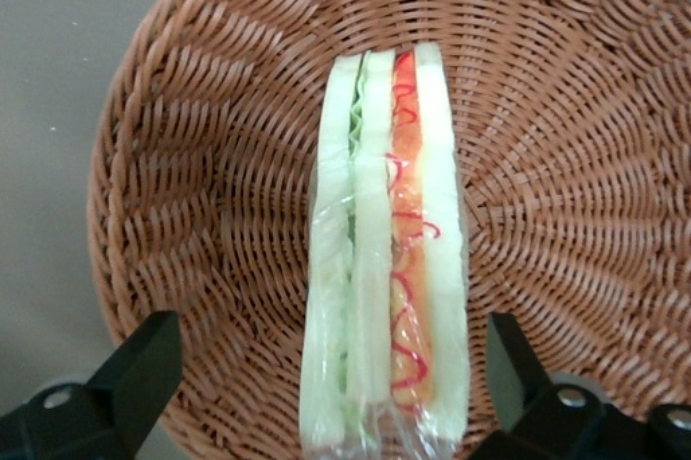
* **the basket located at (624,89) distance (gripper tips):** 173mm
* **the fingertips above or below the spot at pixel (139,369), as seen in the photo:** above
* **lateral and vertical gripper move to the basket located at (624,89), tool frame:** right 130mm, up 68mm
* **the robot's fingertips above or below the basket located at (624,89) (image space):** below
